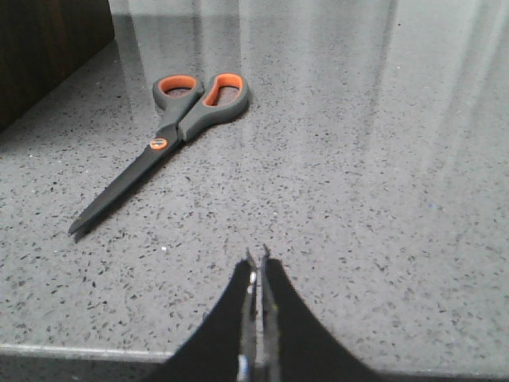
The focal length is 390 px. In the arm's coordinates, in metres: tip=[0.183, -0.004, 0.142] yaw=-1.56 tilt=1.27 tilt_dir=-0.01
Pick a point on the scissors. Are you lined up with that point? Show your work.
Scissors: pixel (171, 119)
Spot straight below the gripper: (254, 374)
Error right in the image ≈ -0.058 m
Error up in the image ≈ 0.175 m
Image right, in the arm's axes = (cos(yaw), sin(yaw)) = (cos(-1.56), sin(-1.56)) = (0.011, -1.000)
Image up, in the arm's axes = (-sin(yaw), cos(yaw)) = (1.000, 0.011)
Move = error right × image right + error up × image up = -0.058 × (0.011, -1.000) + 0.175 × (1.000, 0.011) = (0.174, 0.060) m
New position = tip + move = (0.183, -0.004) + (0.174, 0.060) = (0.357, 0.056) m
Length of the move = √(0.174² + 0.060²) = 0.184 m
Lined up (within 0.02 m)? 0.184 ≥ 0.02, so no
